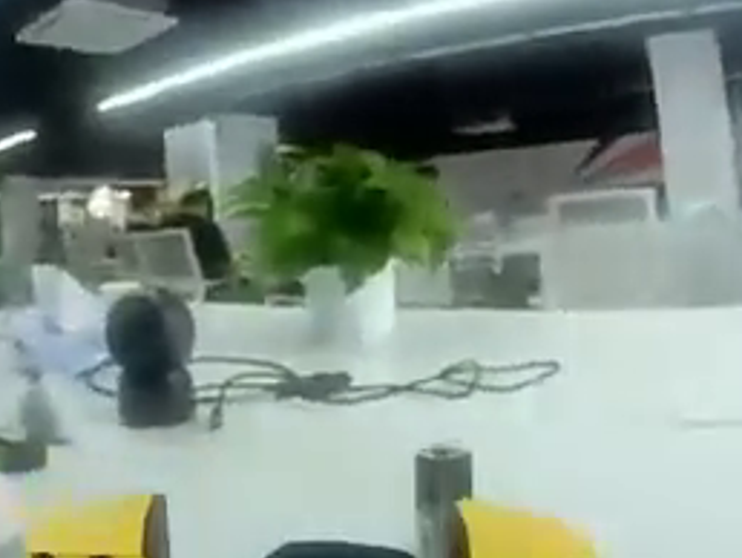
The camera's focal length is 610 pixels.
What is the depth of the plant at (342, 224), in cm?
92.6
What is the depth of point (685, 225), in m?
1.294
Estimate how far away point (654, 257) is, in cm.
134.3
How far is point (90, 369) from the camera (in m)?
0.762
